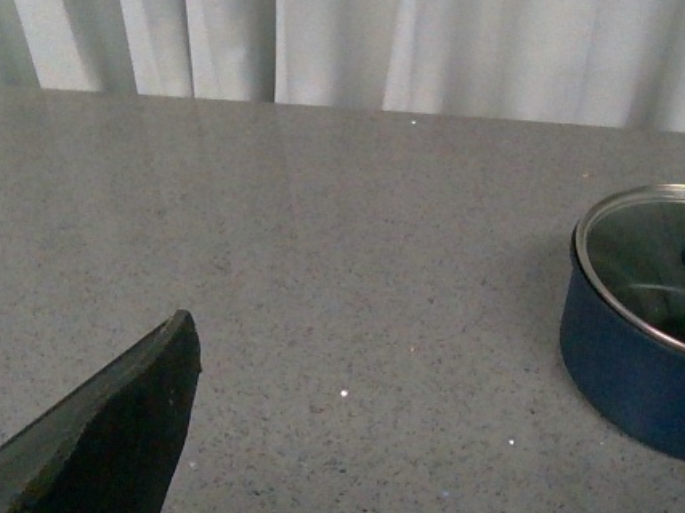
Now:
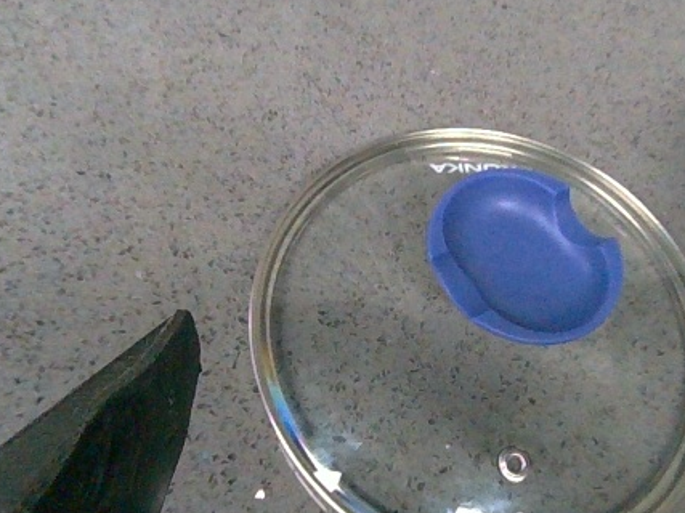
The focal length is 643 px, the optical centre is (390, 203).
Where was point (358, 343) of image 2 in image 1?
[337, 416]
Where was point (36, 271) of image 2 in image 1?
hidden
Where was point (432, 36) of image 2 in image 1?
[351, 246]
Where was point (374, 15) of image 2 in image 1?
[313, 240]
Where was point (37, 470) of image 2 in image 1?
on the gripper
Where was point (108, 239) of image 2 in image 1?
hidden
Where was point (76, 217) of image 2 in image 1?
hidden
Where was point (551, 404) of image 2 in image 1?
[454, 426]
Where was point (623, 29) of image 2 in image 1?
[467, 222]
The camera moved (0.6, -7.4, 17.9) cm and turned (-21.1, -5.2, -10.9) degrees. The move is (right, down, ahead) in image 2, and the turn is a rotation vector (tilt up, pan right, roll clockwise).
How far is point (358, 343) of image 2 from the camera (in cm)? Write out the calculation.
Same point in image 1: (337, 416)
Lens distortion: small
With the camera's turn undone = (337, 416) rotated by (21.1, 5.2, 10.9) degrees = (382, 165)
Parallax in y = 165 - 343 = -178 px
Pixels from centre = 165 - 203 = -38 px
Depth = (focal length · move down - pixels from centre · move ahead) / parallax = (643 · (-7.4) - (-38) · 17.9) / (-178) = (-4758.2 - (-680.2)) / (-178) = -4078 / (-178) = 22.9 cm
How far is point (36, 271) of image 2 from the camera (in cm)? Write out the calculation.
Same point in image 1: hidden, so can't triangulate
Depth ≈ 23.3 cm
